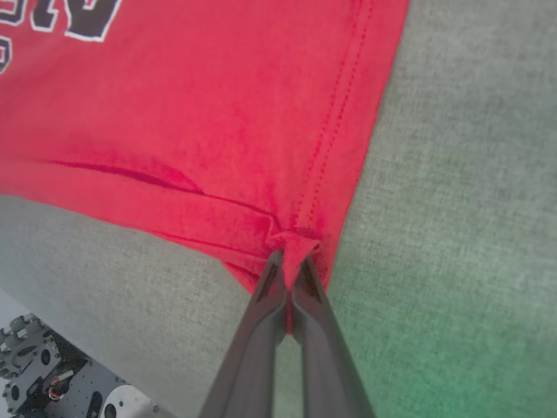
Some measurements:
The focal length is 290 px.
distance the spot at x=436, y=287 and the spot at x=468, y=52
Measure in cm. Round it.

7

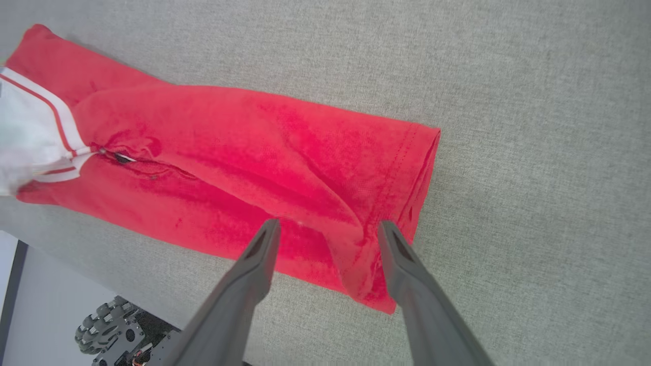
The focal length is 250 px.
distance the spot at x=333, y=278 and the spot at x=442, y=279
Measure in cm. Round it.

7

